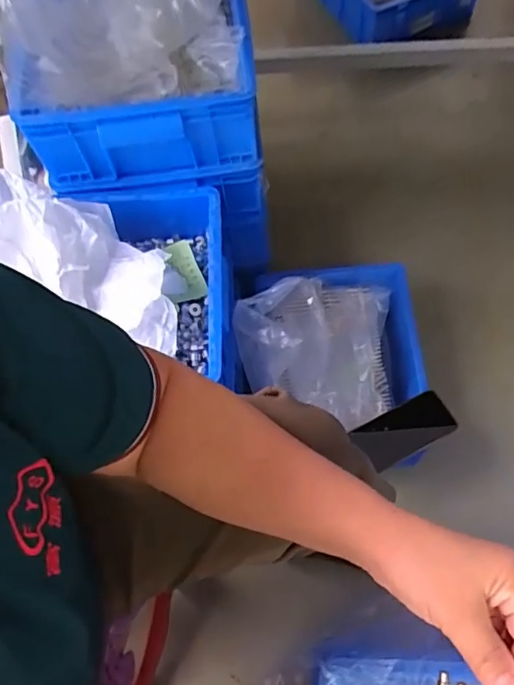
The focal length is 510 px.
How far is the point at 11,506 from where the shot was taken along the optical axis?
0.243 meters

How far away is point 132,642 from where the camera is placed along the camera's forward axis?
62.5 cm

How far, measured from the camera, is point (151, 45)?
754 millimetres

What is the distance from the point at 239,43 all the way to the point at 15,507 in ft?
2.178

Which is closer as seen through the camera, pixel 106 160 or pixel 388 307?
pixel 106 160

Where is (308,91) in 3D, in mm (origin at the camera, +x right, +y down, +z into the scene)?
(121, -505, 1194)

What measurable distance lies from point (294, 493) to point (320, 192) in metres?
0.989

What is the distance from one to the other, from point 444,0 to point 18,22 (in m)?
1.012

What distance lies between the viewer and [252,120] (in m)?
0.713

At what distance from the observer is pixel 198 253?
2.599 feet

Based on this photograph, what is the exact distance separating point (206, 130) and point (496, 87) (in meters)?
0.959

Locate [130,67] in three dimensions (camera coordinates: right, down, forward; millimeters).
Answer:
(-156, -337, 753)

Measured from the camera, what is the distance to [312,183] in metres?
1.205

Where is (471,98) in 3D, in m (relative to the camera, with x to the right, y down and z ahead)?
(0.539, -0.573, 1.355)

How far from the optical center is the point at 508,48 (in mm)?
1100

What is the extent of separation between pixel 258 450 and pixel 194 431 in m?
0.046

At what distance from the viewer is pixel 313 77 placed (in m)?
1.172

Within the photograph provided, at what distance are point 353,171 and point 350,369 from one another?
56.7 centimetres

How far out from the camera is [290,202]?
3.969 ft
